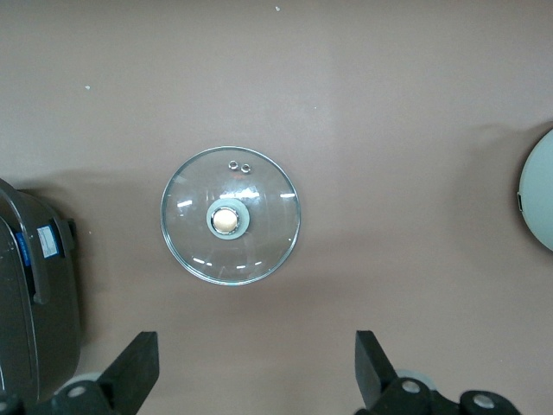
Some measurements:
Range to the spot at (149, 341)? Roughly is fine. It's 14 centimetres away.
Range to the spot at (311, 54)? Roughly is fine. It's 55 centimetres away.
Range to the spot at (425, 298)? Roughly is fine. It's 59 centimetres away.
Range to the spot at (244, 14)? Roughly is fine. It's 54 centimetres away.
Range to the spot at (174, 27)? Roughly is fine. It's 55 centimetres away.
